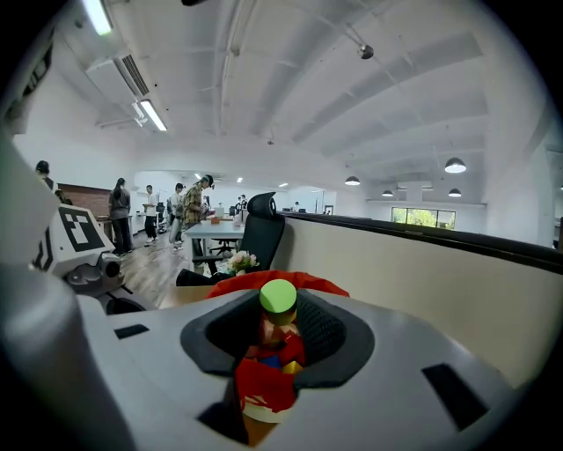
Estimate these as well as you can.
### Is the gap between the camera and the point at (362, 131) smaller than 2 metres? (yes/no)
no

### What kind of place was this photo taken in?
It is a large, bright indoor workspace with white walls and a high white ceiling.

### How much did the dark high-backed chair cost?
Can't tell from the photo.

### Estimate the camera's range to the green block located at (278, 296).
approx. 0.10 metres

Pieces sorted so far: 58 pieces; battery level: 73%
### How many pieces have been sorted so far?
58 pieces

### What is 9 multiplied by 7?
63

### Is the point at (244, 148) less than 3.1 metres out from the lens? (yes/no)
no

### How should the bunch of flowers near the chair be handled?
Gently, without crushing the petals.

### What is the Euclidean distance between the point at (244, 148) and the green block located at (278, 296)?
approx. 4.76 metres

